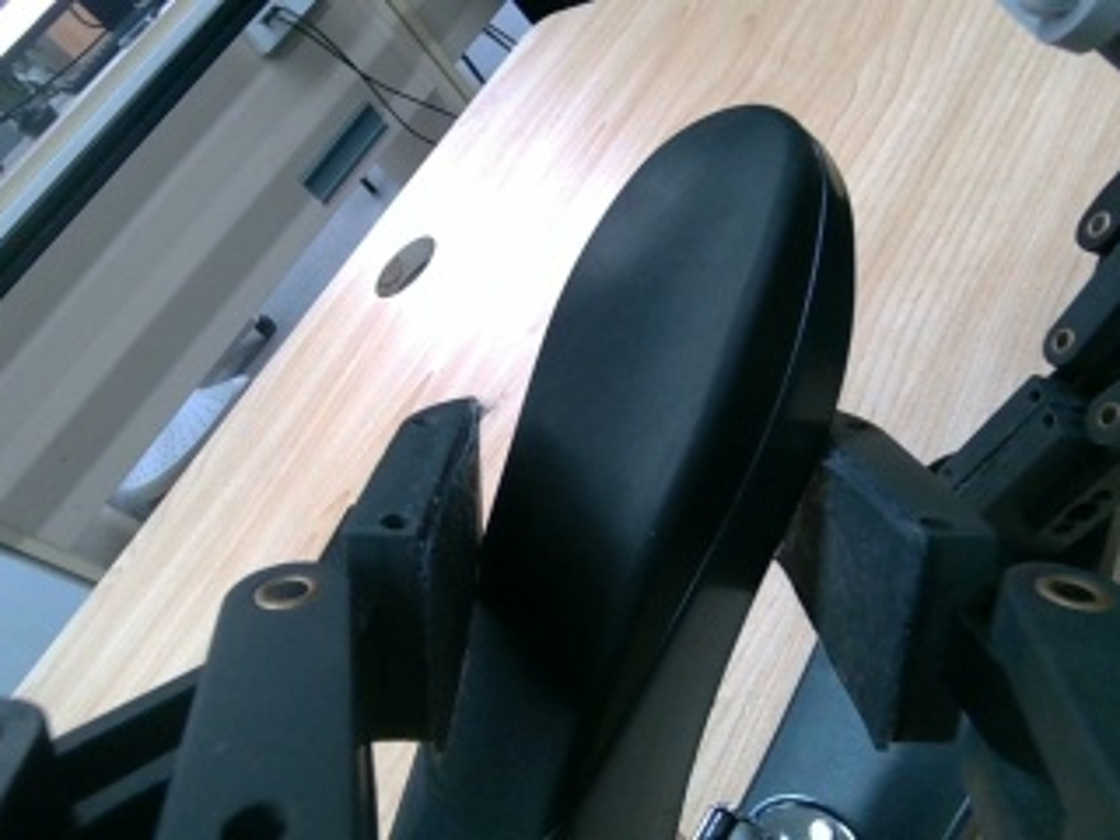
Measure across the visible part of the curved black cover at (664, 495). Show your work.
Physical span ≈ 3.4 cm
Endpoints: (514, 450), (782, 531)
Span in pixels = √((782 − 514)² + (531 − 450)²) = 280 px
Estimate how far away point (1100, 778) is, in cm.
4.8
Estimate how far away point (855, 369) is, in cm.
24.2
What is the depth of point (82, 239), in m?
1.232
